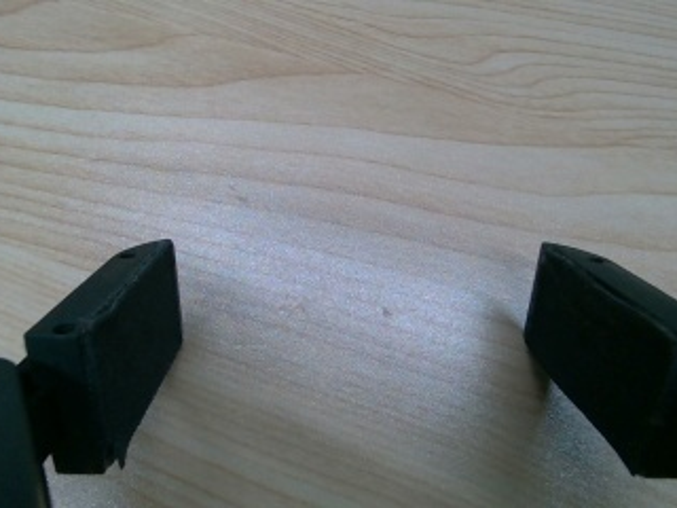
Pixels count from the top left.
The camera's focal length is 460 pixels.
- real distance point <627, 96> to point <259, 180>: 11.3 centimeters.
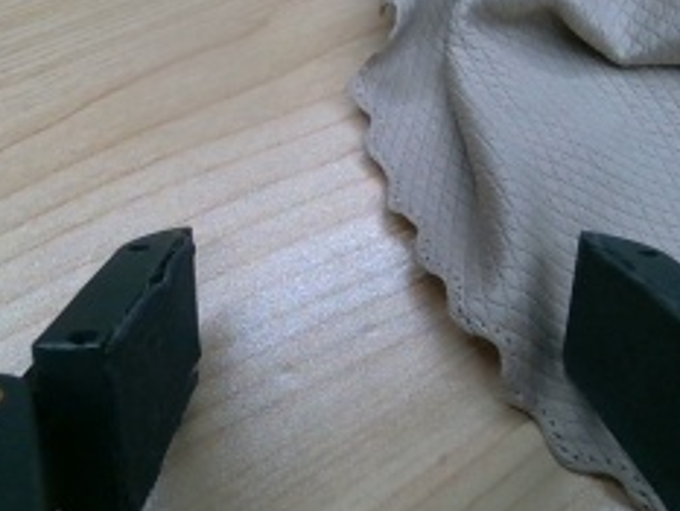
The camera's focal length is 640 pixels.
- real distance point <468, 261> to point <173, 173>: 6.1 centimeters.
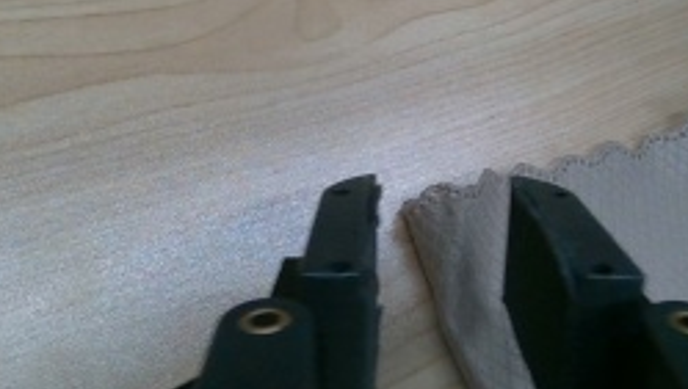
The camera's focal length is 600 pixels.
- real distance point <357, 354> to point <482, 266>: 3.9 centimeters.
